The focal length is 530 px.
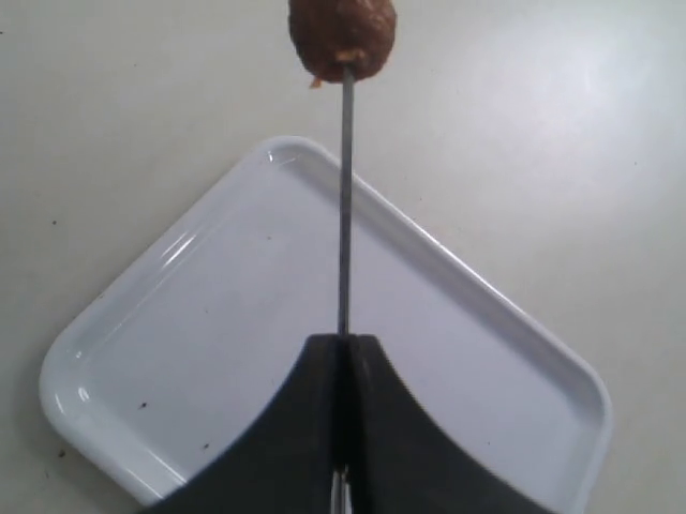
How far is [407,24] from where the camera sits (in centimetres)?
38.5

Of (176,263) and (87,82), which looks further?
(87,82)

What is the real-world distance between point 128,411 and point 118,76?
184 mm

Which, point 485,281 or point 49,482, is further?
point 485,281

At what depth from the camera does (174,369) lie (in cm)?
25.5

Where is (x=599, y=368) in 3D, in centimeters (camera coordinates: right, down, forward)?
(16.1, 8.5, 33.1)

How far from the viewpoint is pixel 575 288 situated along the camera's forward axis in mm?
347

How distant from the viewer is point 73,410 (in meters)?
0.233

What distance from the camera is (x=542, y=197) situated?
1.203 feet

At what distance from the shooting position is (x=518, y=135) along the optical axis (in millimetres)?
380

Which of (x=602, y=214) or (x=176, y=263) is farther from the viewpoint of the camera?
(x=602, y=214)

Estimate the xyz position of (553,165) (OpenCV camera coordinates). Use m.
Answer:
(0.153, -0.048, 0.380)

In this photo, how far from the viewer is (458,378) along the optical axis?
0.298 meters

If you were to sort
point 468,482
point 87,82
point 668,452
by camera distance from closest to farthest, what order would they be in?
point 468,482
point 87,82
point 668,452

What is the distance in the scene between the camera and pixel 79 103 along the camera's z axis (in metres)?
0.291

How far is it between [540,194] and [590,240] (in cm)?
4.6

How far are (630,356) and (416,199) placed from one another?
17.0 centimetres

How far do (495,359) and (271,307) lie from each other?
13.5 centimetres

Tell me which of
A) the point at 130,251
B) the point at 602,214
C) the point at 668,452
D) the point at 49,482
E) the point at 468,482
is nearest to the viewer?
the point at 468,482

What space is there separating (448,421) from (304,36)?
0.240 metres

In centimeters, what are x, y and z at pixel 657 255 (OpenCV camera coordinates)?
(22.5, 1.6, 37.9)

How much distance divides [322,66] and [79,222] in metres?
0.209

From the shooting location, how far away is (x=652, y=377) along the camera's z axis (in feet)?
1.118
